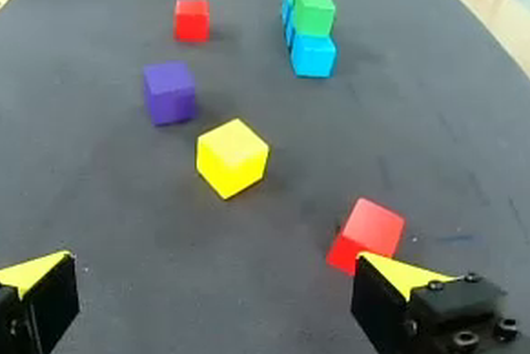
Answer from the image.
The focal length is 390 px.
Which direction, right or left in the image, do you nudge the purple cube at (170, 90) to move it farther from the red cube at (372, 229)? Format: JSON
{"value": "left"}

If a marble started at the purple cube at (170, 90) and rolled straight toward the left edge of the photo, would it cross the photo's centre line? Format: JSON
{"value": "no"}

